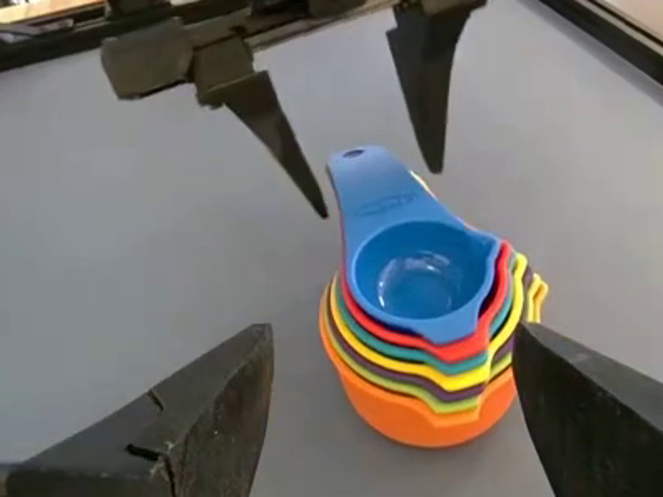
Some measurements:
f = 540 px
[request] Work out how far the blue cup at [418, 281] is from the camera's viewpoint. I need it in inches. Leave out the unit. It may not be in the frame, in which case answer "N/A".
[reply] 7.6
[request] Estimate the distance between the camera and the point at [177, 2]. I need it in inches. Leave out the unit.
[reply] 21.3
